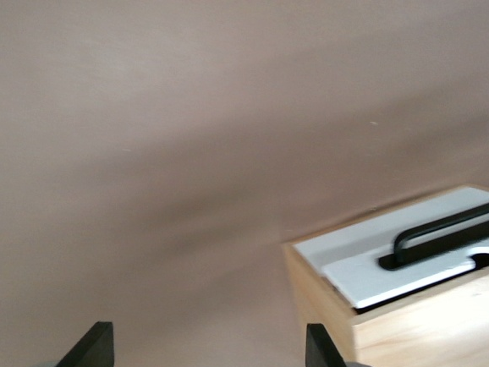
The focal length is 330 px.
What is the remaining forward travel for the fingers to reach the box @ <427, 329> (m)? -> 0.179
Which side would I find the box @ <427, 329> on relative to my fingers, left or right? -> right
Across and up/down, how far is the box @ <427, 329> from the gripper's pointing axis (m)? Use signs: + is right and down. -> (0.221, 0.086)
